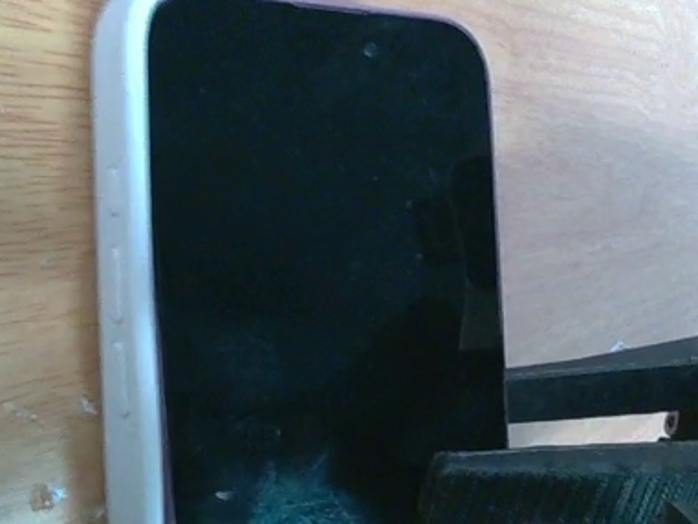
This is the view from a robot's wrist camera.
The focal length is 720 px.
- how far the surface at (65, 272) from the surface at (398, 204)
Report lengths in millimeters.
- around 59 millimeters
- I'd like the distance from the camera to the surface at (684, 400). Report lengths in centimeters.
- around 15.5 centimeters
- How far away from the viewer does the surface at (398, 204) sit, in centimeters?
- around 13.2 centimeters
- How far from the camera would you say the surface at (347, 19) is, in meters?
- around 0.127 meters
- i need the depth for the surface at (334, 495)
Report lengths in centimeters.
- around 12.4 centimeters
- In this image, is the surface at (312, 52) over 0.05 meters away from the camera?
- yes
